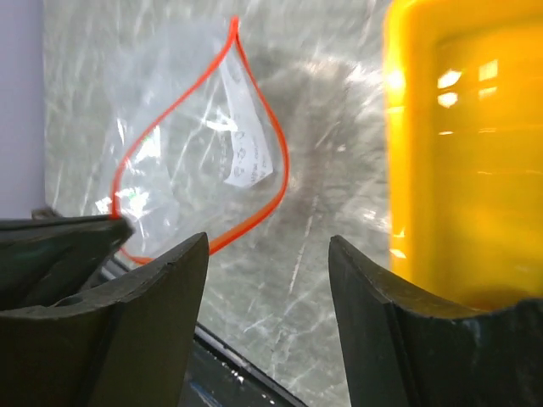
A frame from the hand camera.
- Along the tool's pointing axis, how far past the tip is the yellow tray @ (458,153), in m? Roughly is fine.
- 0.09 meters
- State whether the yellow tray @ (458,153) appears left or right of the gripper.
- right
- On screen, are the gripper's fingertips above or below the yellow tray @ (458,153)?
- below
